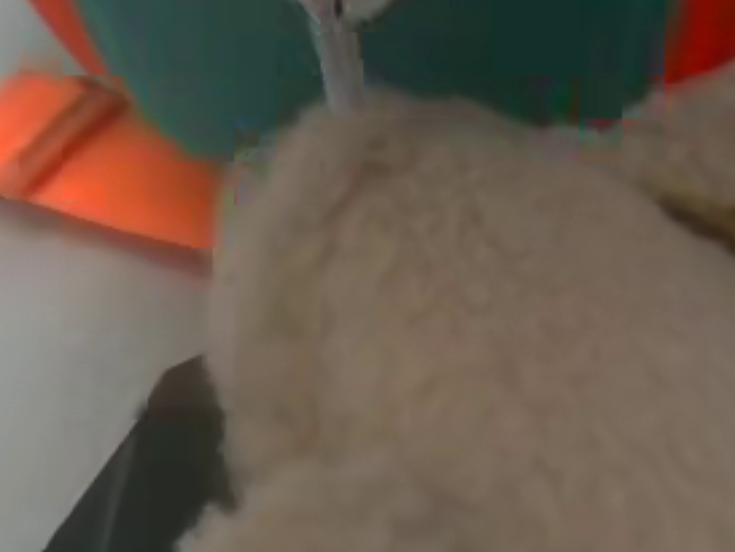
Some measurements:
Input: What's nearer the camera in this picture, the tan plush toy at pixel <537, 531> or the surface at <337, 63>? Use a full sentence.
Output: In this photo, of the tan plush toy at pixel <537, 531> and the surface at <337, 63>, the one closer to the camera is the tan plush toy at pixel <537, 531>.
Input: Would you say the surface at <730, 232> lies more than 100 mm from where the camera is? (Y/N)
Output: N.
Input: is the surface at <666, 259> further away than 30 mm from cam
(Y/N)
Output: Y.
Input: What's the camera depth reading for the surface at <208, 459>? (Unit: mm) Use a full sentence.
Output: From the viewpoint of this photo, the surface at <208, 459> is 71 mm away.
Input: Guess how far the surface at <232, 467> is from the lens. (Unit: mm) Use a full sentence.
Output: Relative to the camera, the surface at <232, 467> sits at a depth of 68 mm.
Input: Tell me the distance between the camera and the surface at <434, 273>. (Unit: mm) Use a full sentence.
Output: The camera is separated from the surface at <434, 273> by 64 mm.
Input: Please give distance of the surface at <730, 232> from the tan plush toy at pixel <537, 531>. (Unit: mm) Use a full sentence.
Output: In the real scene, the surface at <730, 232> and the tan plush toy at pixel <537, 531> are separated by 25 mm, point to point.
